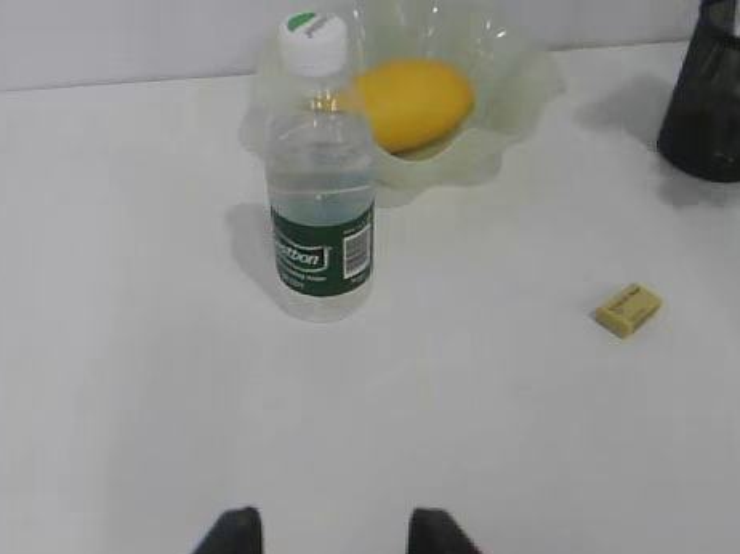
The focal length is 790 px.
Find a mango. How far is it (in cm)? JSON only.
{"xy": [410, 101], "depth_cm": 53.8}
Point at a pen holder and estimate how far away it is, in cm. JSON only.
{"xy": [737, 98], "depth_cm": 50.3}
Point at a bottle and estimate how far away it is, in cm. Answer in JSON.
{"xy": [324, 191], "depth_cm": 40.1}
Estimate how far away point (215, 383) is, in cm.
43.9
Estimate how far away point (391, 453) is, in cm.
40.5
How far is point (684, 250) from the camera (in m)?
0.500
